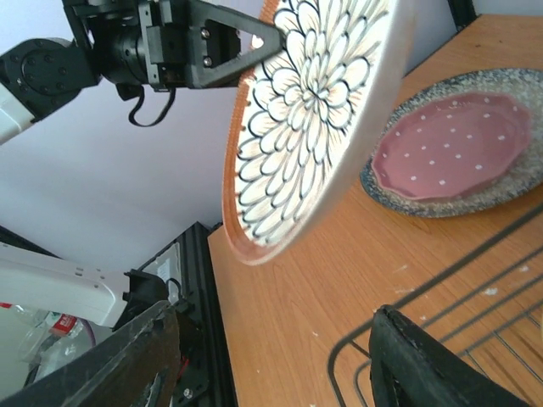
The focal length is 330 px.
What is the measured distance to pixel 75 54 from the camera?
0.964ft

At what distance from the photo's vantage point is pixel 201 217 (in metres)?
0.794

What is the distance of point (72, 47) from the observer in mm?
292

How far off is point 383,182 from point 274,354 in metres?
0.280

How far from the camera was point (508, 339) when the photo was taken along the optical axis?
11.73 inches

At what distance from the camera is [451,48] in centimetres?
61.8

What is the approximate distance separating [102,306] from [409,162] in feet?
1.516

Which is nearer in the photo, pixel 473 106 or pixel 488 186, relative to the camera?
pixel 488 186

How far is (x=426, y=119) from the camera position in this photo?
511 mm

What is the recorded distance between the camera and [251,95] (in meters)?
0.265

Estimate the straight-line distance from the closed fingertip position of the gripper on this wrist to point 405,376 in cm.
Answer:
3.7

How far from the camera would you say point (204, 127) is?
0.688 meters

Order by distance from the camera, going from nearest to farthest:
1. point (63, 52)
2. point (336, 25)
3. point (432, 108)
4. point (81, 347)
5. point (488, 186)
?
point (336, 25), point (63, 52), point (488, 186), point (432, 108), point (81, 347)

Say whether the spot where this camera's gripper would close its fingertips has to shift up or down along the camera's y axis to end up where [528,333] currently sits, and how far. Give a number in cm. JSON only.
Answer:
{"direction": "down", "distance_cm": 8.5}

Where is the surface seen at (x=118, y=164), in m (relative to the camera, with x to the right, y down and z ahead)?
(-0.315, -0.078, 0.682)

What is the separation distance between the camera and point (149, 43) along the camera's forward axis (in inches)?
10.18

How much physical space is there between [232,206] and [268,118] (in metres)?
0.072

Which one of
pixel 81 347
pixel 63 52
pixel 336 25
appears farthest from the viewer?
pixel 81 347

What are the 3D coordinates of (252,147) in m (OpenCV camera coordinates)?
(-0.014, -0.042, 0.255)

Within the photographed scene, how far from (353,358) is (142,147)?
1.805 feet

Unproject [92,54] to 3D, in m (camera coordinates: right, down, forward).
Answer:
(-0.169, -0.139, 0.311)

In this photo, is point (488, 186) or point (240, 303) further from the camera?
point (240, 303)

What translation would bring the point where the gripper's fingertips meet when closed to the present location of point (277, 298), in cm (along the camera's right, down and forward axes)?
(0.7, 11.2, 40.3)

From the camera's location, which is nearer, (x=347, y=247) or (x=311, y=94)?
(x=311, y=94)

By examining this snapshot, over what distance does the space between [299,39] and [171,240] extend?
0.667 metres

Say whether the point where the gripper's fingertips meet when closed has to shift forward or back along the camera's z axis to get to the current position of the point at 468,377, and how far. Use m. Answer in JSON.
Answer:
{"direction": "back", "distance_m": 0.039}

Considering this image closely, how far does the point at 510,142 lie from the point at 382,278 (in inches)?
8.87
